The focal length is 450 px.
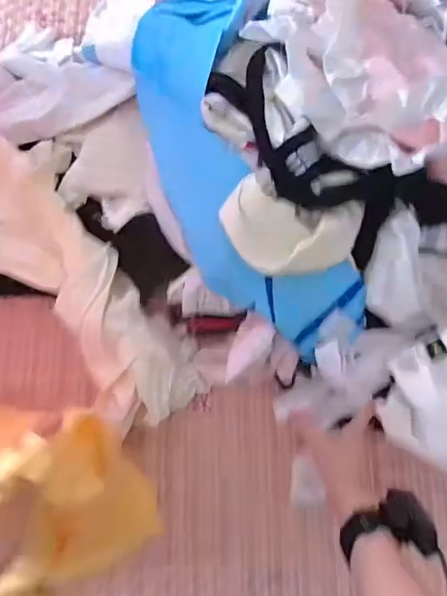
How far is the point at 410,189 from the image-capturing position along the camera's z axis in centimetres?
56.4

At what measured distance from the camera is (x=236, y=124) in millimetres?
527

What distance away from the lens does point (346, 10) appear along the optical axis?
46.6cm

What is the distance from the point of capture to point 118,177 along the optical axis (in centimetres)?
60.5

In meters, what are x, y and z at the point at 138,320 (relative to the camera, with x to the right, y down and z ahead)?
(-0.111, 0.028, 0.592)

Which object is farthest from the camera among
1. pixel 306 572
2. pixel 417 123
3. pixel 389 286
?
pixel 306 572

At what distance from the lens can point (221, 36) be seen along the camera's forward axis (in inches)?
21.54

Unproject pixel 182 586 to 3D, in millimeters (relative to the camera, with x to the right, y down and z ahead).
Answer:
(-54, 382, 611)

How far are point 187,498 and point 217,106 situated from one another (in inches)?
20.13

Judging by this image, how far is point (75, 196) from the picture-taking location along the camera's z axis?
2.016 feet

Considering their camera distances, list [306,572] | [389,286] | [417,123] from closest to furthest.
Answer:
[417,123], [389,286], [306,572]

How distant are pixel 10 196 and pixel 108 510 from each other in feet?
1.397

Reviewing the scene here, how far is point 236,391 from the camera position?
0.664 metres

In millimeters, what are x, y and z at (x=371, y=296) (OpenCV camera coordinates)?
(196, -2, 595)

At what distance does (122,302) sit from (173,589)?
1.262ft

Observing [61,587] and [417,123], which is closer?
[417,123]

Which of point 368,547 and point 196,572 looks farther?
point 196,572

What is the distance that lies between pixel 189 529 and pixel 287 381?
0.239 metres

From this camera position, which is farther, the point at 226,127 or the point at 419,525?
the point at 226,127

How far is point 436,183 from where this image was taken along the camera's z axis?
21.87 inches

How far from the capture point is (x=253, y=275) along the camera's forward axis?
54.6cm

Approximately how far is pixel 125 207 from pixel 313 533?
518 mm

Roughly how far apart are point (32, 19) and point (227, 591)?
0.932m
